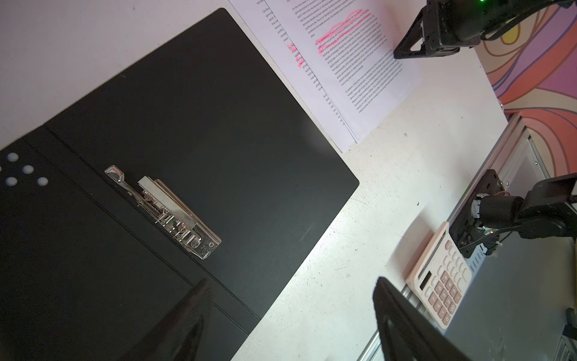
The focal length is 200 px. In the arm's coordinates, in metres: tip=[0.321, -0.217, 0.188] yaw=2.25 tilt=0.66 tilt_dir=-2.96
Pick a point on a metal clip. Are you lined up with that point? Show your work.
Metal clip: at (171, 213)
Where the gripper would land if lowered vertically: (240, 234)
Gap right in the picture ≈ -0.078 m
Gap up in the picture ≈ 0.027 m
Picture right, in the arm's axes = (cos(yaw), sin(yaw)) = (cos(2.25), sin(2.25)) = (-0.628, 0.778)
Picture up, in the arm's axes = (-sin(yaw), cos(yaw)) = (-0.778, -0.628)
Move = gap right × picture right + gap up × picture up = -0.078 × (-0.628, 0.778) + 0.027 × (-0.778, -0.628) = (0.028, -0.078) m
Goal = tip + move = (0.321, -0.217) + (0.028, -0.078) = (0.349, -0.295) m
Distance to move = √(0.028² + (-0.078)²) = 0.083 m
Lined up (within 0.02 m)? 0.083 ≥ 0.02, so no
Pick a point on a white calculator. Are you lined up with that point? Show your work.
White calculator: at (437, 280)
Where the gripper would land if lowered vertically: (240, 234)
Gap right in the picture ≈ 0.332 m
Gap up in the picture ≈ -0.088 m
Picture right, in the arm's axes = (cos(yaw), sin(yaw)) = (cos(2.25), sin(2.25)) = (-0.628, 0.778)
Picture up, in the arm's axes = (-sin(yaw), cos(yaw)) = (-0.778, -0.628)
Move = gap right × picture right + gap up × picture up = 0.332 × (-0.628, 0.778) + (-0.088) × (-0.778, -0.628) = (-0.140, 0.314) m
Goal = tip + move = (0.321, -0.217) + (-0.140, 0.314) = (0.181, 0.097) m
Distance to move = √((-0.140)² + 0.314²) = 0.344 m
Lined up (within 0.02 m)? 0.344 ≥ 0.02, so no
